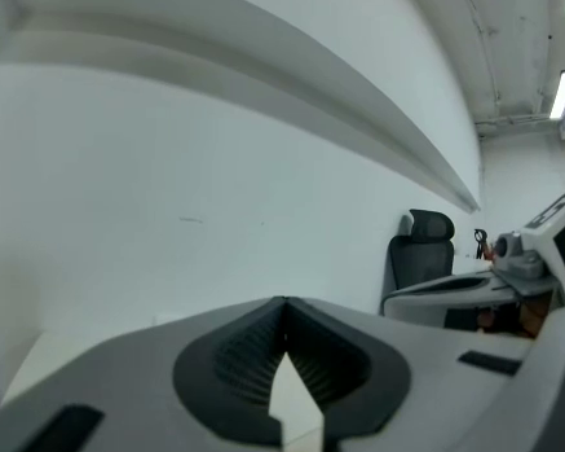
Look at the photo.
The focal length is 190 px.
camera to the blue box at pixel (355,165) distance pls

Not visible

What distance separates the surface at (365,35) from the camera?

16.3 inches

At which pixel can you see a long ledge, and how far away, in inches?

(263,79), 17.1 inches

